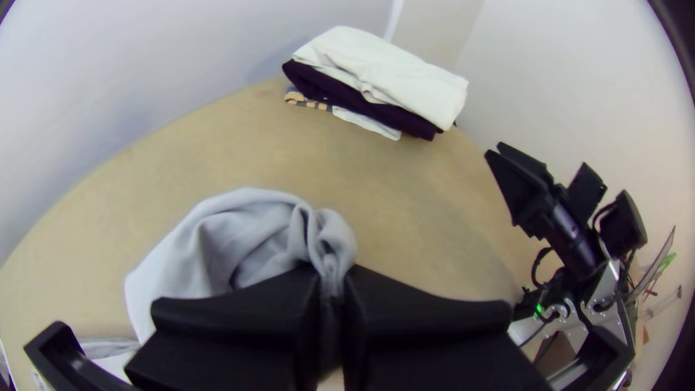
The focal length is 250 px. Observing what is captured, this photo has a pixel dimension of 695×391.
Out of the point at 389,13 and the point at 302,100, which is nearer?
the point at 302,100

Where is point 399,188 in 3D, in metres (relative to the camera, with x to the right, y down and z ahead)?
(0.111, -0.018, 0.387)

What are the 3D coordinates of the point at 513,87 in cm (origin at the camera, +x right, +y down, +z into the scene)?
(113.8, -69.6, 112.2)

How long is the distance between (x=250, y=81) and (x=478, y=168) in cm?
56.7

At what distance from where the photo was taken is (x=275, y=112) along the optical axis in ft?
1.444

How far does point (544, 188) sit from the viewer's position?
0.178 m

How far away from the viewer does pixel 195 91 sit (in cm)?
46.5

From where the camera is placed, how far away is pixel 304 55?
0.397 meters

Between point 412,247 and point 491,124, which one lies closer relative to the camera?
point 412,247

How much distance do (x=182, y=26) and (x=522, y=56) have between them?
1634 mm

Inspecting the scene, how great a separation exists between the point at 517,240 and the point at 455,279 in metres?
0.184

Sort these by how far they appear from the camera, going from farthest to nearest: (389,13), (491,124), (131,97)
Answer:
(491,124) > (389,13) > (131,97)

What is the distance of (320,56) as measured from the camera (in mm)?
395

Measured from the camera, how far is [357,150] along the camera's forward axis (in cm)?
41.6

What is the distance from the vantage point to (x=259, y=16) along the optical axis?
16.95 inches

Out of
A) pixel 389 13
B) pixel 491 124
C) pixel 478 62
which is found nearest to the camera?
pixel 389 13

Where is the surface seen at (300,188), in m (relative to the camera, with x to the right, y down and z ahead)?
(-0.043, -0.017, 0.358)

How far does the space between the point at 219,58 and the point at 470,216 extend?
1.958 ft

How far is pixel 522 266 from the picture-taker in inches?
13.47

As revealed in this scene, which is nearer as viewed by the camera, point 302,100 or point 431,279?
point 431,279

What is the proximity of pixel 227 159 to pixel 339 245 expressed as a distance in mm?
333

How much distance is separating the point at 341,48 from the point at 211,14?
0.906ft

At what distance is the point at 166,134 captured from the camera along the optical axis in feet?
1.248
